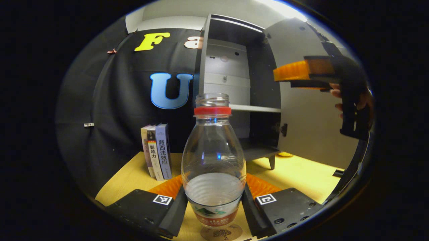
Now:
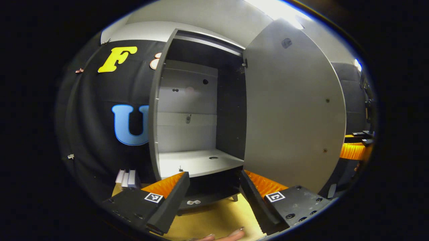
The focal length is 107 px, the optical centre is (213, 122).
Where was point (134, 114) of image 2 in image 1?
[172, 81]
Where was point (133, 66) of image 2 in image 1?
[169, 46]
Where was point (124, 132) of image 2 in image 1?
[160, 96]
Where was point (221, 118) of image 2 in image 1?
[254, 81]
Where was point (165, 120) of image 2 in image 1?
[204, 79]
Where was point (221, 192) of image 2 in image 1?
[258, 150]
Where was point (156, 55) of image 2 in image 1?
[188, 38]
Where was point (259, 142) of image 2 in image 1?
hidden
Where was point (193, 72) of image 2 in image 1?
[225, 46]
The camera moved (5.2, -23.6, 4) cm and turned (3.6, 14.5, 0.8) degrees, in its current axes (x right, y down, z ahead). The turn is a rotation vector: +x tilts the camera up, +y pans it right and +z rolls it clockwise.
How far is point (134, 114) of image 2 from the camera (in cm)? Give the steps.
Match in image 1: (172, 81)
Lens distortion: too large to triangulate
Estimated depth ≈ 56.6 cm
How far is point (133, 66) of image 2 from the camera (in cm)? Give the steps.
Match in image 1: (169, 46)
Lens distortion: too large to triangulate
Estimated depth ≈ 52.7 cm
